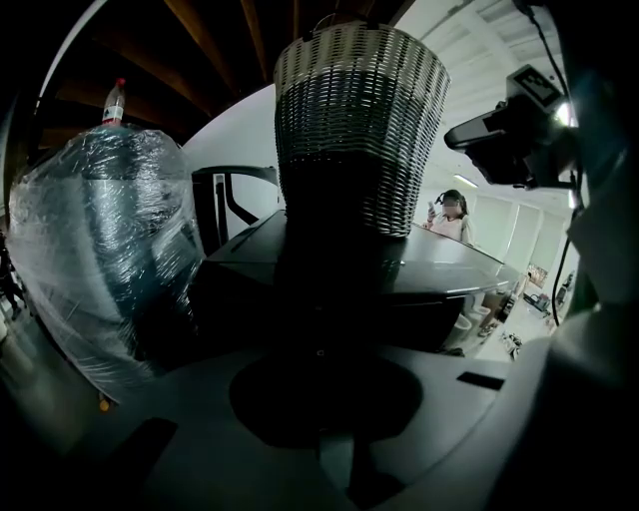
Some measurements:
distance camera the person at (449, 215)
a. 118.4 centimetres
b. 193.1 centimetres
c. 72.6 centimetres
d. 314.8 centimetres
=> a
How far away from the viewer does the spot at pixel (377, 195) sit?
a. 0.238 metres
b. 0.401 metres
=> a
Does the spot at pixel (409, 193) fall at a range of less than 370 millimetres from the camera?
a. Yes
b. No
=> a
